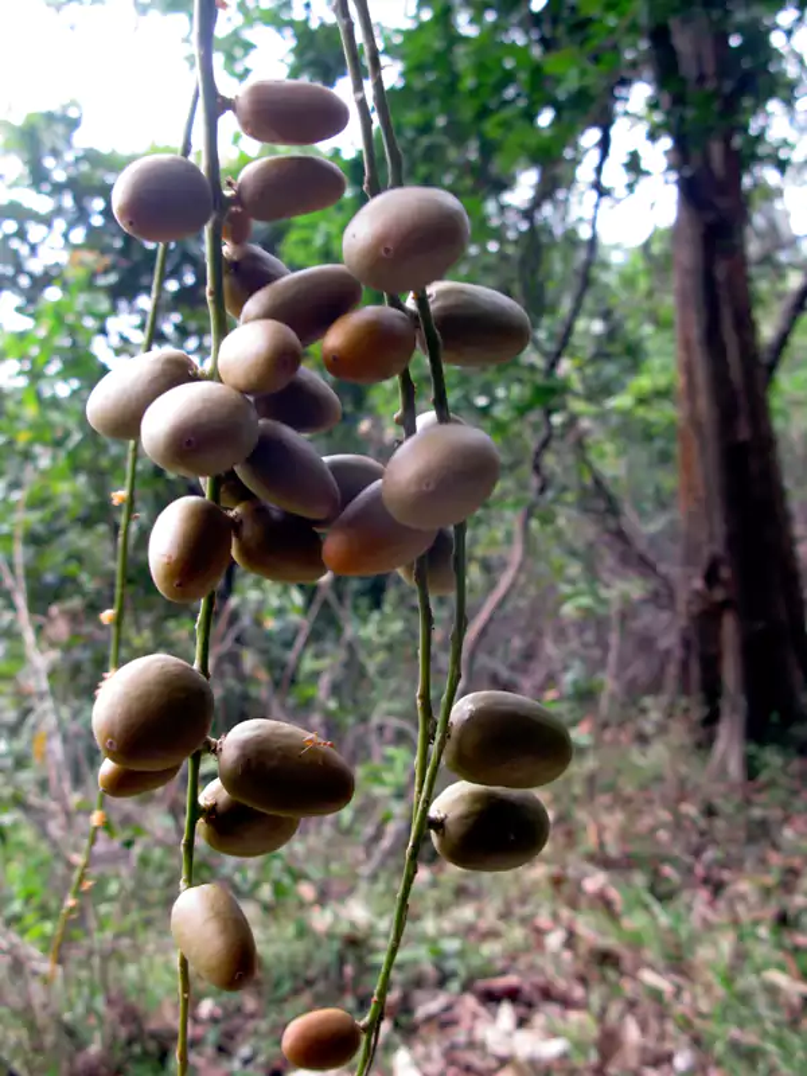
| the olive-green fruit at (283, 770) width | 2 centimeters |
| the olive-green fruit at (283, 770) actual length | 3 centimeters |
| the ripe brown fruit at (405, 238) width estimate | 2 centimeters |
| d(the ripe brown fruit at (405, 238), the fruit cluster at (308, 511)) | 7 centimeters |
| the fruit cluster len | 23 centimeters |
